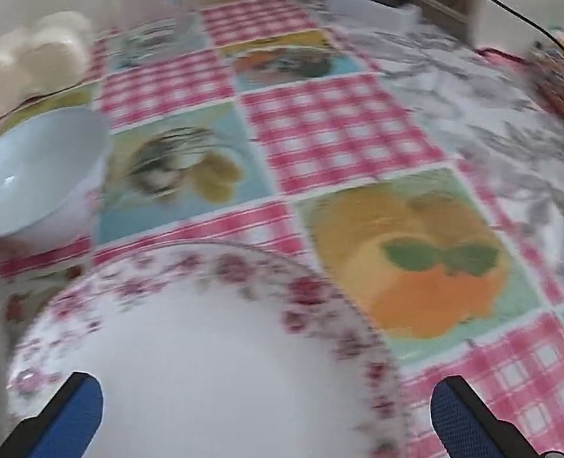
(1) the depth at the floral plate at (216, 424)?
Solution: About 6.2 inches
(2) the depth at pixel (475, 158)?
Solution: About 10.5 inches
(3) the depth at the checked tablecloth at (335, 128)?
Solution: About 11.4 inches
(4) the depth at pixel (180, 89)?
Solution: About 13.0 inches
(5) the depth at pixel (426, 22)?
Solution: About 17.3 inches
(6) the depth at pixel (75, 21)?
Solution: About 14.0 inches
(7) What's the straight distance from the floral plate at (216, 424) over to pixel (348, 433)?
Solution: About 2.3 inches
